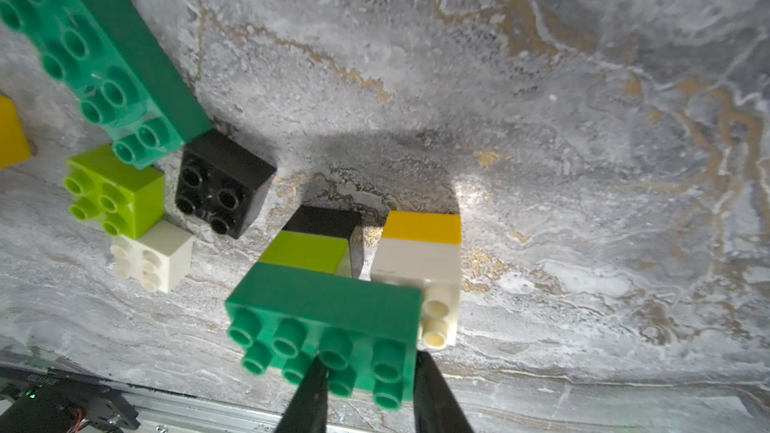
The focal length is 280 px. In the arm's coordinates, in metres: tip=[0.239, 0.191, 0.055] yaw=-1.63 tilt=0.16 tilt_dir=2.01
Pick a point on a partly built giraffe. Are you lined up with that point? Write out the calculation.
Partly built giraffe: at (324, 294)
Going straight down, the gripper lands at: (376, 369)
Gap right in the picture ~ -0.018 m
Gap up in the picture ~ 0.026 m
Picture right, in the arm's axes = (cos(yaw), sin(yaw)) = (cos(-1.63), sin(-1.63)) = (-0.059, -0.998)
Picture up, in the arm's axes = (-sin(yaw), cos(yaw)) = (0.998, -0.059)
Move = gap right * picture right + gap up * picture up = -0.018 * (-0.059, -0.998) + 0.026 * (0.998, -0.059) = (0.027, 0.016) m
New position = tip + move = (0.239, 0.191) + (0.027, 0.016) = (0.266, 0.207) m
Length of the move = sqrt(0.027**2 + 0.016**2) = 0.031 m
Lined up (within 0.02 m)? 0.031 >= 0.02, so no
